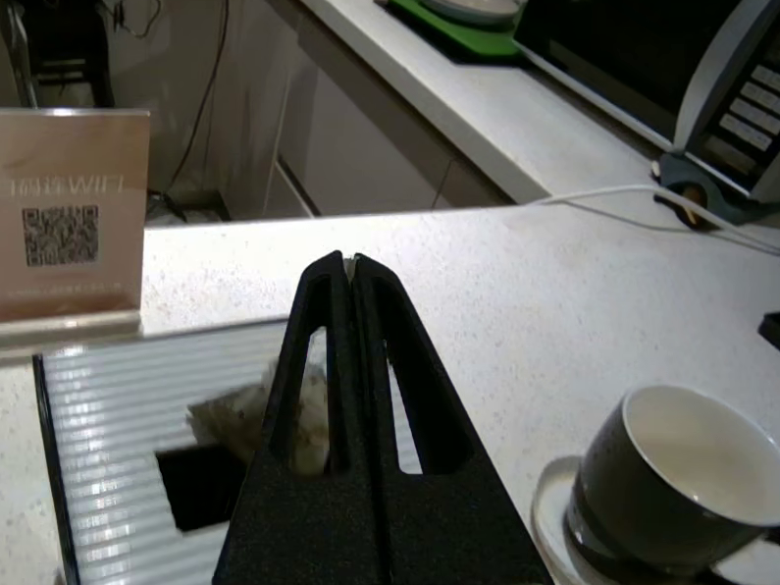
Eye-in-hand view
Pushing the QR sign in a straight line until it touches the cup: which way does the QR sign travel in the camera's view, right or left? right
After swapping the positions of the QR sign and the cup in an editor, which side of the cup is the QR sign on, right or left? right
If the left arm grips the cup across its width and the right arm grips the QR sign the same way, which arm's gripper is open narrower, right arm or left arm? right arm
Is it false that the cup is bigger than the QR sign in real life? no
